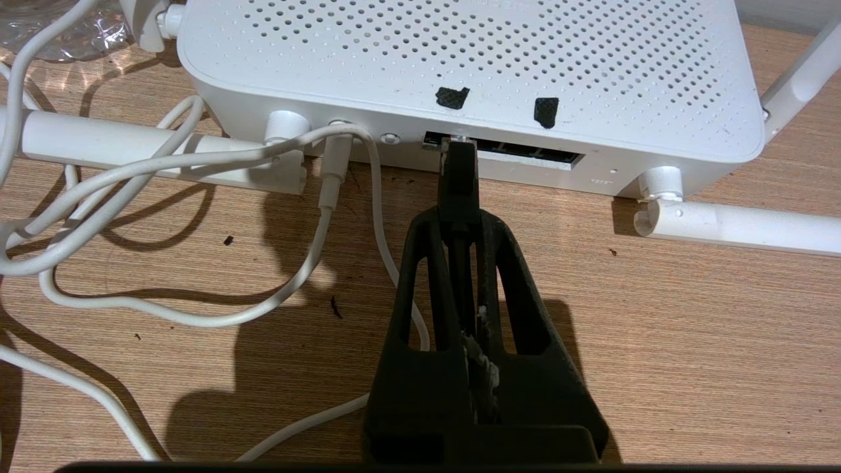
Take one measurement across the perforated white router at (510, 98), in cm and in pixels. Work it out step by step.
True span ≈ 19.0 cm
Endpoints: (204, 98), (757, 98)
Span in pixels = 757 - 204 = 553 px
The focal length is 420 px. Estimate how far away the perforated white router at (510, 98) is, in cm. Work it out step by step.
Depth = focal length * true span / span in pixels = 420 * 19.0 / 553 = 14.4 cm
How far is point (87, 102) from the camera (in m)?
0.16
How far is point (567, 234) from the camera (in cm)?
16.1
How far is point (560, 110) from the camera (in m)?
0.14
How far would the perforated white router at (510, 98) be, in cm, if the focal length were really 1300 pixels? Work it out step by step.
Depth = focal length * true span / span in pixels = 1300 * 19.0 / 553 = 44.7 cm
